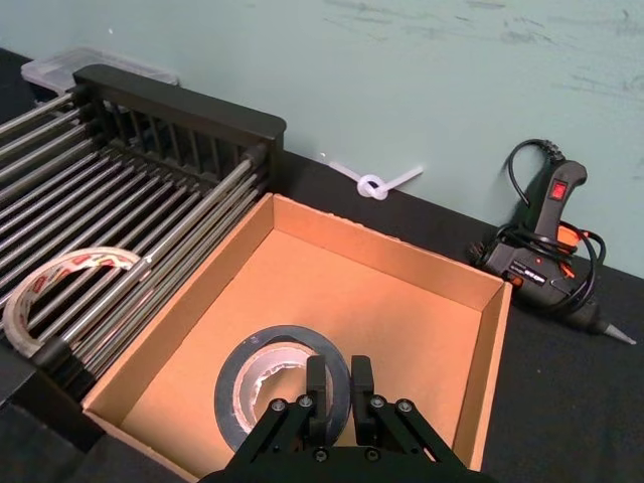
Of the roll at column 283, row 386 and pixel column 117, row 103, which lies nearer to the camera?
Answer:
the roll at column 283, row 386
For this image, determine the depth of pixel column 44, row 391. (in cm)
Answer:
approx. 17.9cm
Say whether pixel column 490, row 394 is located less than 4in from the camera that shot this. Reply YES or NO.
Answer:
NO
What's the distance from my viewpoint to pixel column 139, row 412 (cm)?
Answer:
approx. 24.3cm
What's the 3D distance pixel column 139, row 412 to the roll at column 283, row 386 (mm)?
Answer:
approx. 90mm
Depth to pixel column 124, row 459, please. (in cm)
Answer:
approx. 22.6cm
